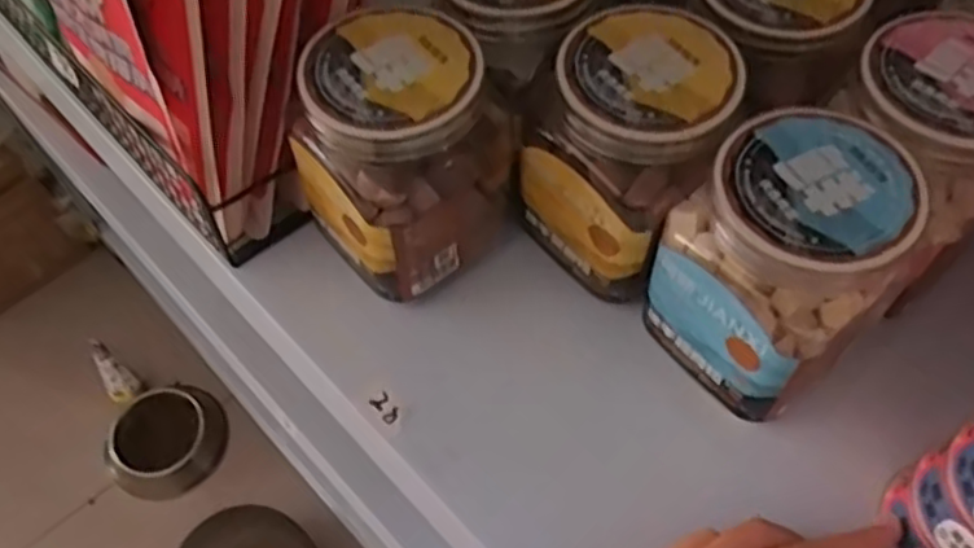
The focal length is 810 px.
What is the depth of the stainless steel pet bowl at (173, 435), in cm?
131.5
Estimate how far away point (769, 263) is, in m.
0.320
